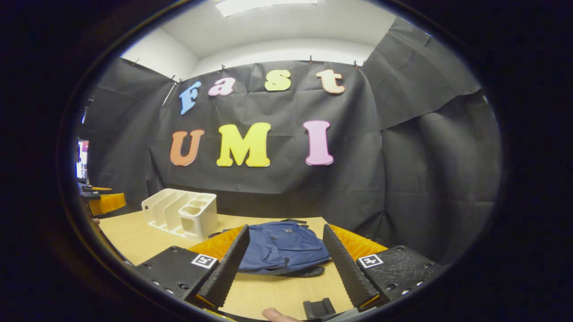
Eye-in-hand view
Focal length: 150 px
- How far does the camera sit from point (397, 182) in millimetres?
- Around 550 mm.
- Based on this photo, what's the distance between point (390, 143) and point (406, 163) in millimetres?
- 160 mm
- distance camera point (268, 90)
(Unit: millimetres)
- It's about 895 mm away.
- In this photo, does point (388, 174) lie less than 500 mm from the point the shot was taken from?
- no
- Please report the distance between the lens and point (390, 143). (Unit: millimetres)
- Its depth is about 592 mm.
